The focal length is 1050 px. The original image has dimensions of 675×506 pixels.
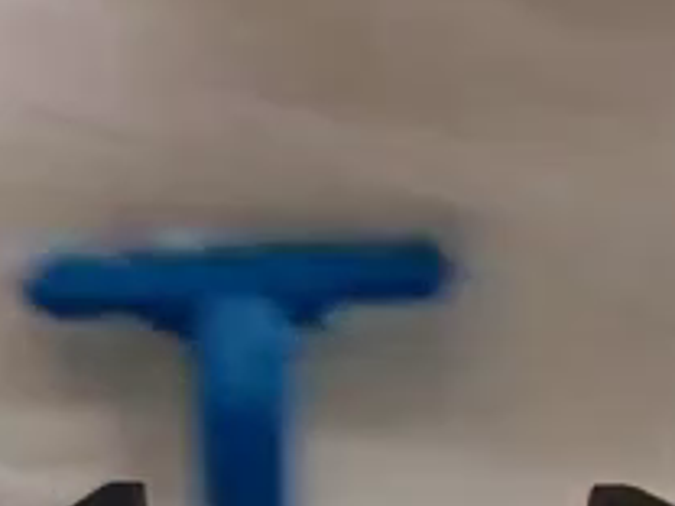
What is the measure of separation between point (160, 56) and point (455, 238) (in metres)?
0.034

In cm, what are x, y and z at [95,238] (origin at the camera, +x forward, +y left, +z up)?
(10.6, 2.5, 0.1)

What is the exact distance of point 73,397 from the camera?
0.360 ft

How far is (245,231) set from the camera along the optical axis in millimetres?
107

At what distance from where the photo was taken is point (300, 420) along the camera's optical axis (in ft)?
0.366

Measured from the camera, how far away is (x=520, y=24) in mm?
104

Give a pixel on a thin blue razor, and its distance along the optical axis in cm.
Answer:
(251, 423), 10.5 cm

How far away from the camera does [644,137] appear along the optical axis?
0.351ft

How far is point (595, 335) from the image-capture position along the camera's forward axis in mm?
111

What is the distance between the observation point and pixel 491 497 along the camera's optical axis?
0.115 metres

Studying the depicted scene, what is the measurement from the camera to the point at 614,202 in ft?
0.355

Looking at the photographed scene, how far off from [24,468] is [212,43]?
49 mm

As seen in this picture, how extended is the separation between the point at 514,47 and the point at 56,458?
0.064 metres

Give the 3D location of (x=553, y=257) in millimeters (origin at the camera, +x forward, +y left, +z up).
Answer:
(109, -22, -1)
